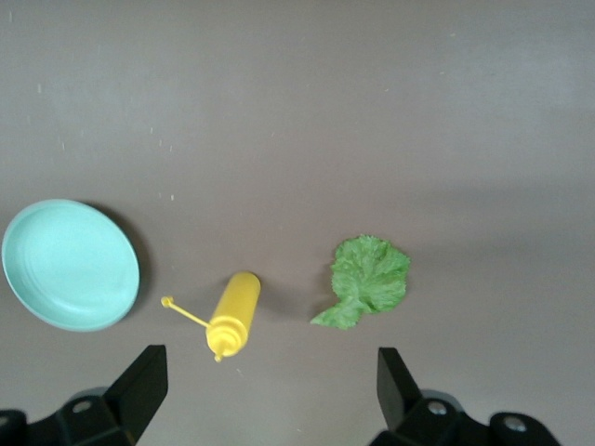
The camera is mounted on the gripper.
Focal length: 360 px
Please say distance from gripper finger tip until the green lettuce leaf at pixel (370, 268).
It measures 374mm.
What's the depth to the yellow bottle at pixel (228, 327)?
396mm, roughly.
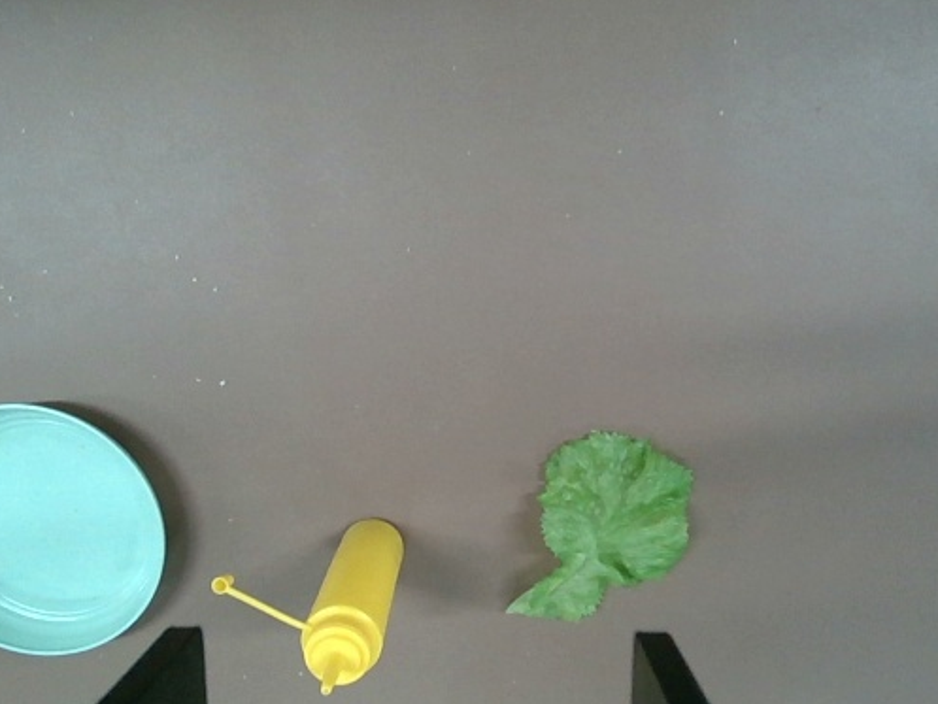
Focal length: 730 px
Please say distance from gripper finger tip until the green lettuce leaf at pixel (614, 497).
It measures 393mm.
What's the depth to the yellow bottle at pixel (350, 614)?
422mm, roughly.
